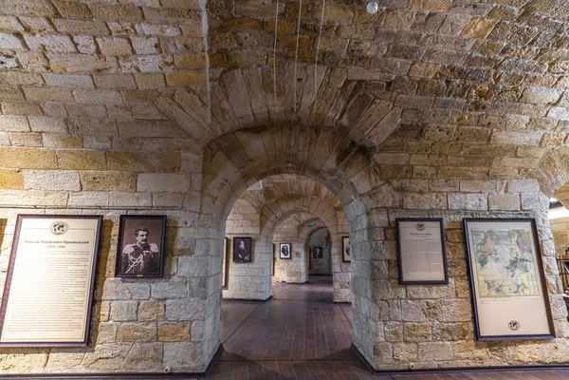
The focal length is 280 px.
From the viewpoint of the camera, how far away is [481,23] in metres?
2.05

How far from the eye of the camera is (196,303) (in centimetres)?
246

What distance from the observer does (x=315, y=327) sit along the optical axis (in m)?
4.22

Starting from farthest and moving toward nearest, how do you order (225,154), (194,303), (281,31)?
(225,154) → (194,303) → (281,31)

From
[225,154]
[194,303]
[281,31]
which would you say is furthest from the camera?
[225,154]

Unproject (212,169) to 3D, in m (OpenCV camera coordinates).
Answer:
(-0.71, -0.20, 2.81)

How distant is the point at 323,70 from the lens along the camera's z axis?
7.54 feet

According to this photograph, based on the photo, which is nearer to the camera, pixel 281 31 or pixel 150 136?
pixel 281 31

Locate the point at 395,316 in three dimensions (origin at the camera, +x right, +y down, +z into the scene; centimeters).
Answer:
(102, 116, 261)

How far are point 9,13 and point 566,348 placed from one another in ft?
17.2

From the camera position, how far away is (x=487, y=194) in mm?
2908

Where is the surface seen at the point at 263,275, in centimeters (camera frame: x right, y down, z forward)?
(-50, 198, 664)

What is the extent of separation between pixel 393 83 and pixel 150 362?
310 cm

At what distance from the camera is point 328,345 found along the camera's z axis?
11.2 ft

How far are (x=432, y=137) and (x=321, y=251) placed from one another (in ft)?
41.0

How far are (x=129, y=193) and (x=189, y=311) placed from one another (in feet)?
3.83

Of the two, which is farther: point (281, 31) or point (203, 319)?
point (203, 319)

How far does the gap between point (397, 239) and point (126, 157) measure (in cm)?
264

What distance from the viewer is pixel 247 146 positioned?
3.01 meters

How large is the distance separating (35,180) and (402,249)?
337 cm

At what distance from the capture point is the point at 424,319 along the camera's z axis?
262 centimetres

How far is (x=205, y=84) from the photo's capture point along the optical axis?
7.59 feet
